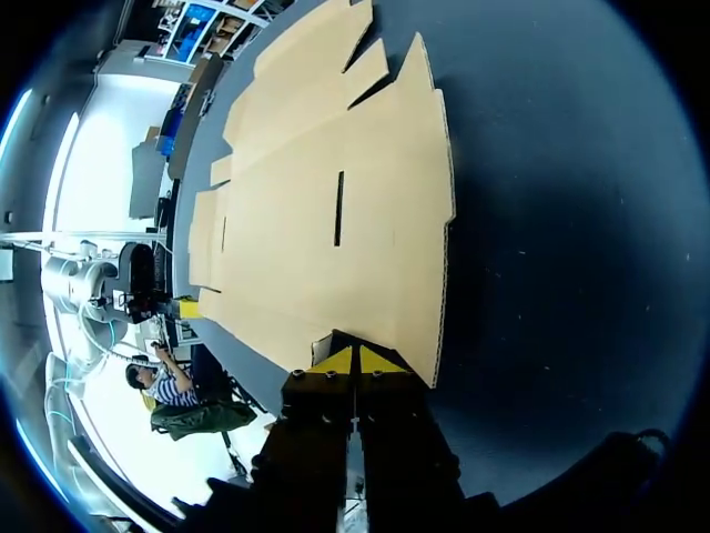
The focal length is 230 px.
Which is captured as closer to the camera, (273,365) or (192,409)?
(273,365)

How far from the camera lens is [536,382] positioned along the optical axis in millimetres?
66

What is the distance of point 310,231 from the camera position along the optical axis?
0.483 ft

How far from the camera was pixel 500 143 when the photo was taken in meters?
0.076

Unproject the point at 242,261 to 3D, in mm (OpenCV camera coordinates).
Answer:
(-114, -5, 212)

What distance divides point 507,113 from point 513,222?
0.051 m

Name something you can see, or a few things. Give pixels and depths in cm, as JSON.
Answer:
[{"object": "box", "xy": [322, 200], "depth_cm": 14.0}]

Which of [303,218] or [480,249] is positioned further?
[303,218]

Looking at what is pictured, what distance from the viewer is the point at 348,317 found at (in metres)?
0.125

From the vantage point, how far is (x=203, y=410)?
1.193m

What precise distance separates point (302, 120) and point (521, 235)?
0.572 ft

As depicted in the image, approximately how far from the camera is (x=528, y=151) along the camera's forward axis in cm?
6.8

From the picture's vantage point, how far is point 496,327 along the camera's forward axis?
8.0 centimetres

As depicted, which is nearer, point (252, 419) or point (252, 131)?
point (252, 131)

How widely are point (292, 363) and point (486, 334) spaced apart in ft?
0.413

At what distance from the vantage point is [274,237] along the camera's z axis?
17.4 cm

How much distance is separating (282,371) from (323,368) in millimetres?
108

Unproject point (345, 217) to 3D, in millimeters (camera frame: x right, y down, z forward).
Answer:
(-7, -28, 128)
